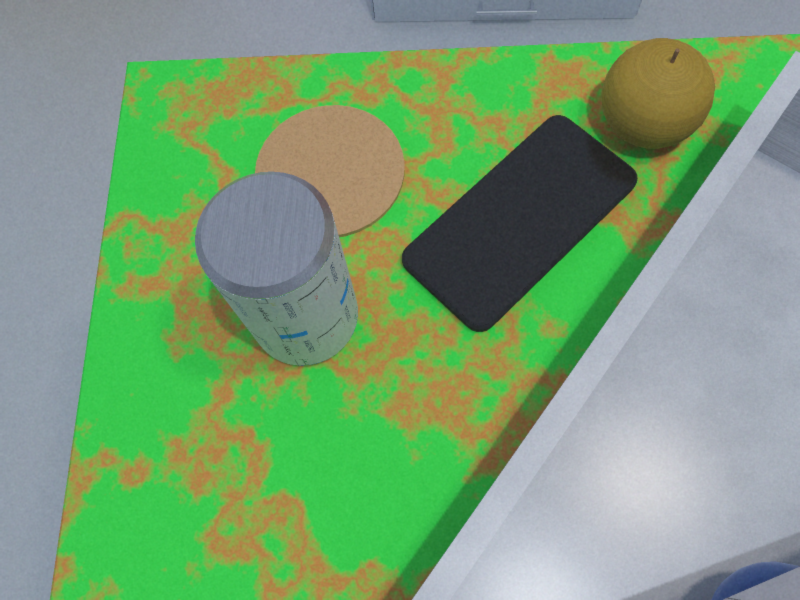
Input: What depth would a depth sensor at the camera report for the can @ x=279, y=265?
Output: ~12.9 inches
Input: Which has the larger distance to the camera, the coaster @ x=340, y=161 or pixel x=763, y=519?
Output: the coaster @ x=340, y=161
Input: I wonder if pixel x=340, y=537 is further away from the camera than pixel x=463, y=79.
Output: no
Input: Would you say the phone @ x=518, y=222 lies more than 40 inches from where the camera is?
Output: no
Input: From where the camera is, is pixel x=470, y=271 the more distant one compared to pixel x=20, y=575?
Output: no
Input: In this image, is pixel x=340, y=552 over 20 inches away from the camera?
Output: no
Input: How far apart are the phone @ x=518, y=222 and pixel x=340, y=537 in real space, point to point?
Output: ~8.6 inches
